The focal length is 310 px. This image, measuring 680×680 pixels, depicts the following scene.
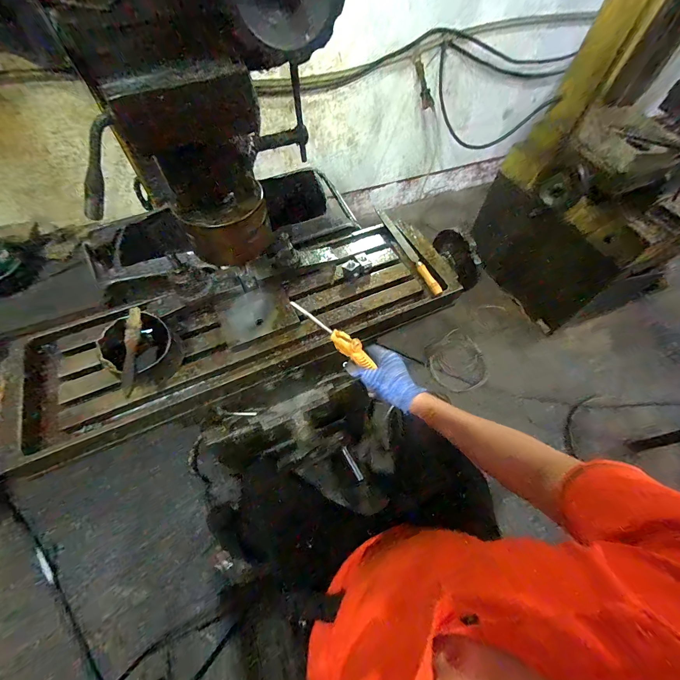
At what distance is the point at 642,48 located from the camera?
3.511 ft

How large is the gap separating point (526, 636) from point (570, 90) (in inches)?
68.66

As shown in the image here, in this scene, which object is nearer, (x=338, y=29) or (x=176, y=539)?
(x=176, y=539)

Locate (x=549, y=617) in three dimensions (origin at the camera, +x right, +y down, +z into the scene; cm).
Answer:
(12.3, 16.3, 18.3)

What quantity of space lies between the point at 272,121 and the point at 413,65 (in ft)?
2.302

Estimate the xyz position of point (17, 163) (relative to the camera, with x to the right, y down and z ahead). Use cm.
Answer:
(-122.1, -67.0, 118.0)

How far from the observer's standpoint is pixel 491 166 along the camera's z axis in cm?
224.9

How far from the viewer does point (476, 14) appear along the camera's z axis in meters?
1.455

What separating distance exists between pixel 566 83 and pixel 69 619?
2094mm

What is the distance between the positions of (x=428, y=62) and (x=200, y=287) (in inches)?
64.45

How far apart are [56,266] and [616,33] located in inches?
88.32

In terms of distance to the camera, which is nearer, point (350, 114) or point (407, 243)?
point (407, 243)

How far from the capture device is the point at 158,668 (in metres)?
0.519

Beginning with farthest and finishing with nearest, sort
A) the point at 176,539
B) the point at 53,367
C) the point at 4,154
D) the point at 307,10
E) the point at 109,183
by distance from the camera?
the point at 109,183 → the point at 4,154 → the point at 176,539 → the point at 53,367 → the point at 307,10

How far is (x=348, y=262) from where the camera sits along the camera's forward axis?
614 mm

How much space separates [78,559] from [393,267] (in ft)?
2.536

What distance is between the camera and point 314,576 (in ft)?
2.462

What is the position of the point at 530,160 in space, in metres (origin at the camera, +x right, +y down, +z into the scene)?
(0.873, -0.825, 1.431)

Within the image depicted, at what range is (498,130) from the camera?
2035mm

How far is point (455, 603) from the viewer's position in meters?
0.231

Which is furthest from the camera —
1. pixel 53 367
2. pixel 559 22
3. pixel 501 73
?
pixel 501 73

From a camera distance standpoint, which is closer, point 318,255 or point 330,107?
point 318,255

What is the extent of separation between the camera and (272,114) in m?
1.420
